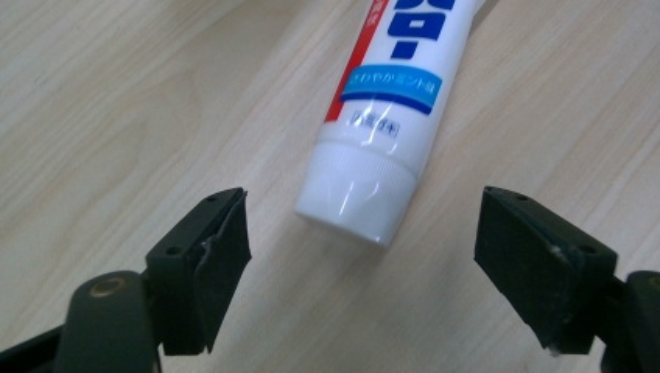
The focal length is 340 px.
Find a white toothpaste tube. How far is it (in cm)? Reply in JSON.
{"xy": [372, 149], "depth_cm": 10.5}
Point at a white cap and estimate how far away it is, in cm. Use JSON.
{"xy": [358, 188], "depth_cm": 10.4}
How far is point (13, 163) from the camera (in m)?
0.144
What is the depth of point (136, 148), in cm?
14.6
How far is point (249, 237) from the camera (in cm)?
14.2
